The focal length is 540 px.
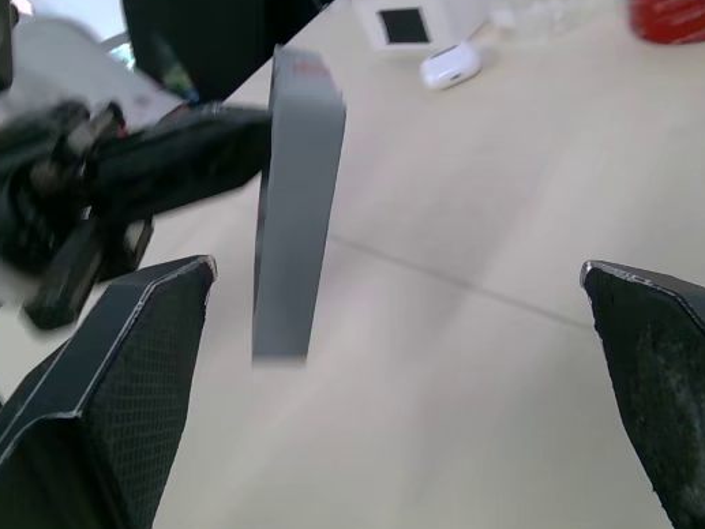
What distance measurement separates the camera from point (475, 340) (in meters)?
0.29

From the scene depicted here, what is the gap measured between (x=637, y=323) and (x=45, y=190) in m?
0.16

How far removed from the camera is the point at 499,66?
19.04 inches

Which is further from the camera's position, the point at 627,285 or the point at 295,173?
the point at 295,173

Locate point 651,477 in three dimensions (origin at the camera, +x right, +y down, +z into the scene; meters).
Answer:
(0.044, 0.032, 0.078)

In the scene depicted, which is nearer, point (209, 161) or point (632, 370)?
point (632, 370)

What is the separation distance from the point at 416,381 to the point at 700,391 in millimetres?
230

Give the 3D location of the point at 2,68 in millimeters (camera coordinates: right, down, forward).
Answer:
(-109, -61, 164)

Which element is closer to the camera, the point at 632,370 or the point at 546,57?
the point at 632,370

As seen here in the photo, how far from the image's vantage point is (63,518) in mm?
61

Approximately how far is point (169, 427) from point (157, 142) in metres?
0.11

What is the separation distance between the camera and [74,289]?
150 millimetres

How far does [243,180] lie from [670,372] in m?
0.14

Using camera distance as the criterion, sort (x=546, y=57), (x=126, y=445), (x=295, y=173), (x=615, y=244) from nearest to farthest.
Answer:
(x=126, y=445), (x=295, y=173), (x=615, y=244), (x=546, y=57)

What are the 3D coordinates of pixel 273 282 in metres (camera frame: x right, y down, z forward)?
(-0.018, 0.004, 0.122)

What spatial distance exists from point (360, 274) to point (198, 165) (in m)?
0.21

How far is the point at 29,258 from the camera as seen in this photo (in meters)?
0.17

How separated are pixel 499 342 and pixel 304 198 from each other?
20.1cm

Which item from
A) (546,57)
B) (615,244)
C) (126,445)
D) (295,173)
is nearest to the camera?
(126,445)

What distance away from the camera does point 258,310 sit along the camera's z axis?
0.410ft

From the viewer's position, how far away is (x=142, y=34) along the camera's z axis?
1.09 metres

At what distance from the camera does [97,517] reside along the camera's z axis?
6.4cm

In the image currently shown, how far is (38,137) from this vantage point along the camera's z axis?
0.16 m
